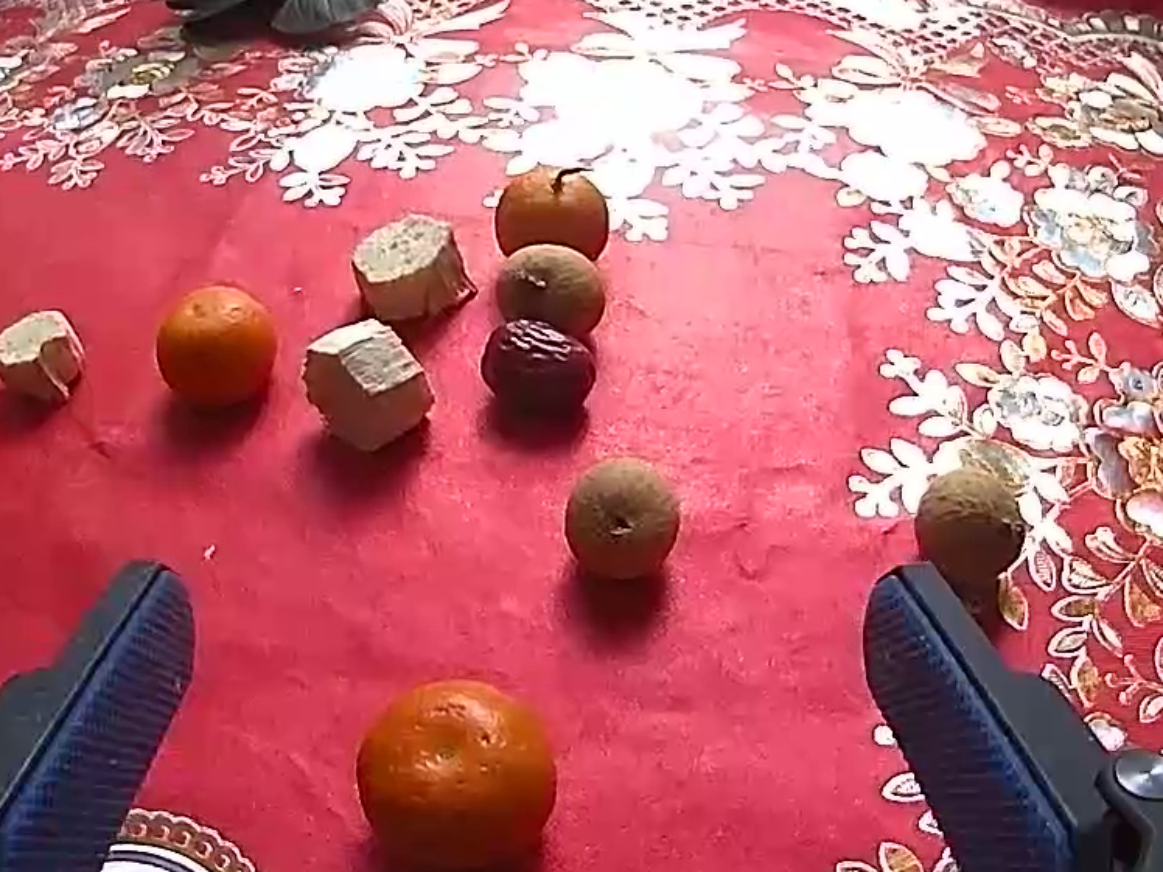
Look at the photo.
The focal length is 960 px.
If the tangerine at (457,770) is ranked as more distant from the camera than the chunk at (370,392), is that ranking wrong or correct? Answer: wrong
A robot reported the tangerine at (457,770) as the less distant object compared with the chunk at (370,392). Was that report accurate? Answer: yes
